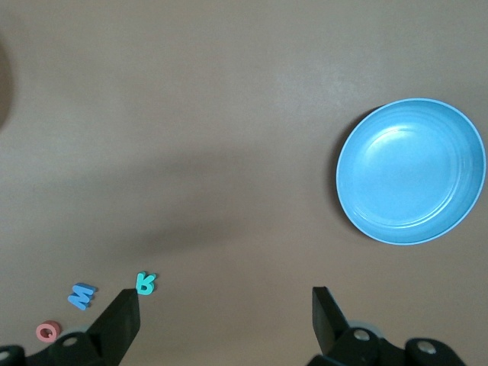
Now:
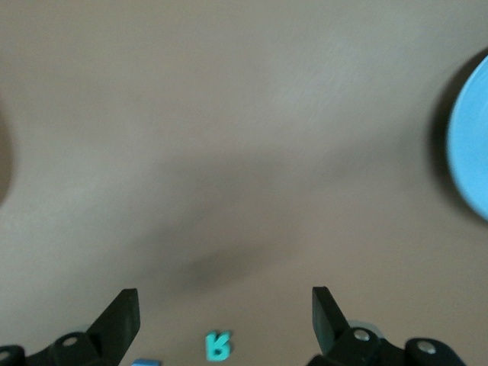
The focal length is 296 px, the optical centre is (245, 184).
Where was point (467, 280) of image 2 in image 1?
[336, 270]
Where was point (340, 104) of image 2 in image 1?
[272, 121]
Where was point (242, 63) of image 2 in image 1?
[207, 74]
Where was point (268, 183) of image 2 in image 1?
[208, 167]
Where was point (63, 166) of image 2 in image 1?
[52, 118]
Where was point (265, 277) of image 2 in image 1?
[192, 238]
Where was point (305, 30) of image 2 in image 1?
[258, 62]
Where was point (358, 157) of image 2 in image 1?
[277, 163]
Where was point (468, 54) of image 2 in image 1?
[366, 108]
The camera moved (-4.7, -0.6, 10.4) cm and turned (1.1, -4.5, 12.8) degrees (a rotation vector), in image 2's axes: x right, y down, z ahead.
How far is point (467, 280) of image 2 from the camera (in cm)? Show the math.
Same point in image 1: (336, 270)
Lens distortion: small
Corrected for the turn = (336, 270) rotated by (-1.1, 4.5, -12.8) degrees = (381, 253)
Disparity in x = 381 − 467 = -86 px
Pixels from centre = 381 − 245 = 136 px
Depth = (focal length × move right − pixels from centre × move ahead) / disparity = (296 × (-4.7) − 136 × 10.4) / (-86) = (-1391.2 − 1414.4) / (-86) = -2805.6 / (-86) = 32.6 cm
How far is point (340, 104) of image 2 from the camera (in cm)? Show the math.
Same point in image 1: (272, 121)
Lens distortion: small
Corrected for the turn = (272, 121) rotated by (-1.1, 4.5, -12.8) degrees = (281, 119)
Disparity in x = 281 − 340 = -59 px
Pixels from centre = 281 − 245 = 36 px
Depth = (focal length × move right − pixels from centre × move ahead) / disparity = (296 × (-4.7) − 36 × 10.4) / (-59) = (-1391.2 − 374.4) / (-59) = -1765.6 / (-59) = 29.9 cm
